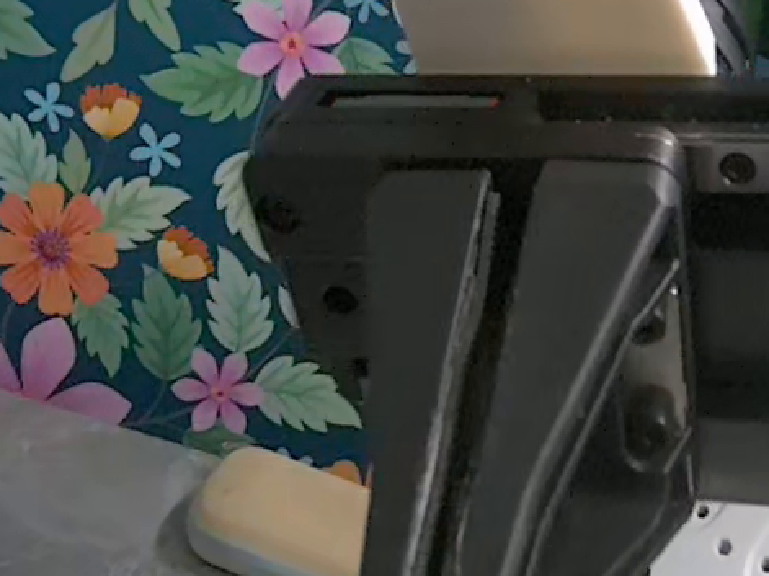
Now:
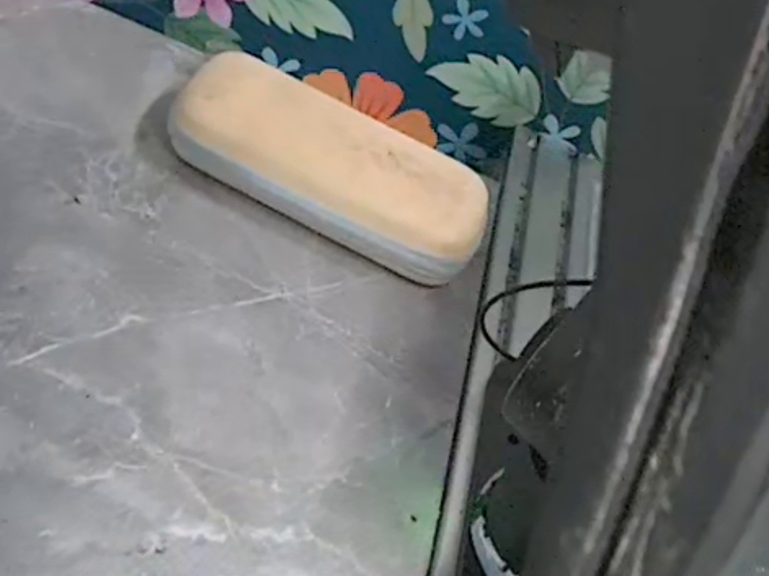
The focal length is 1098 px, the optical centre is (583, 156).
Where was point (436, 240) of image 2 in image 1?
out of view
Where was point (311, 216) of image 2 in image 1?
out of view
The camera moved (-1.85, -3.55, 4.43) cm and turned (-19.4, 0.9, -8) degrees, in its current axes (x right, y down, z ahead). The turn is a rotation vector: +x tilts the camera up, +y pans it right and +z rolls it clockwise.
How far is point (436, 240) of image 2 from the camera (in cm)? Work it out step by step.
Match in image 1: out of view, so can't triangulate
Estimated depth ≈ 59.1 cm
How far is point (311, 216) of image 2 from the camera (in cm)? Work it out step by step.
Match in image 1: out of view, so can't triangulate
Estimated depth ≈ 58.3 cm
